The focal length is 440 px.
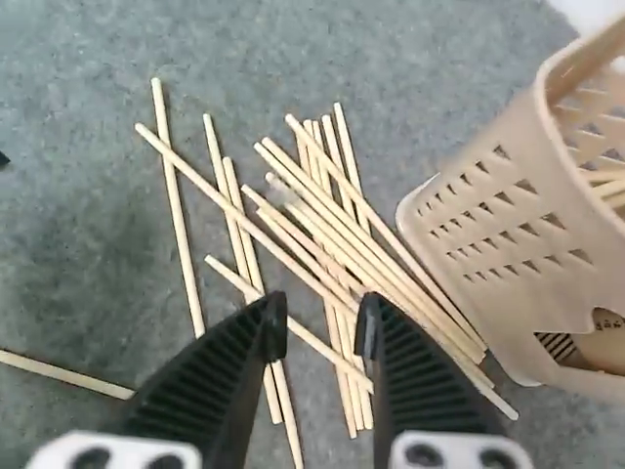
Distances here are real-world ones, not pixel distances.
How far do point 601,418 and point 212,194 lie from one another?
28.4cm

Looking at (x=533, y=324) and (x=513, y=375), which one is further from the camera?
(x=513, y=375)

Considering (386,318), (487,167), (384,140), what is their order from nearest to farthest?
(386,318), (487,167), (384,140)

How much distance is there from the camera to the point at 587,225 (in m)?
0.147

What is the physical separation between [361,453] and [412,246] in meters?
0.128

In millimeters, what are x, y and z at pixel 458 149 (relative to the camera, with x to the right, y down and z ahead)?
(95, -60, 307)

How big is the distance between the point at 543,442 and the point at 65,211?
1.063ft

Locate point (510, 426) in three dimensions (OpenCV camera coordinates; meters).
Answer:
(0.115, 0.118, 0.272)

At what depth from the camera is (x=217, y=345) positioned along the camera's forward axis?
0.105 m

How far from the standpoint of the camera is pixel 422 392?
0.092 metres

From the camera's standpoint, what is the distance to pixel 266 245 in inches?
10.77

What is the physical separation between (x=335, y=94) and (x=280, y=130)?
0.047 meters

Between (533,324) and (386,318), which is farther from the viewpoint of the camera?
(533,324)

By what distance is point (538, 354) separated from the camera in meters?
0.233

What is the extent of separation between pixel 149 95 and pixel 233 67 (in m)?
0.058

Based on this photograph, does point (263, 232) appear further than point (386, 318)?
Yes

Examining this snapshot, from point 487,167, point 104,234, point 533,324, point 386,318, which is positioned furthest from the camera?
point 104,234

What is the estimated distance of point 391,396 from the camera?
9.1 cm

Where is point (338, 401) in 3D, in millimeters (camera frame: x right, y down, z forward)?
(9, 99, 263)

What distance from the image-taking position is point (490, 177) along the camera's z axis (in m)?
0.177

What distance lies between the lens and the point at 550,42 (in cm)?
33.4

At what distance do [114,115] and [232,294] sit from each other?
13.8cm

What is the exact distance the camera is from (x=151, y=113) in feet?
0.939
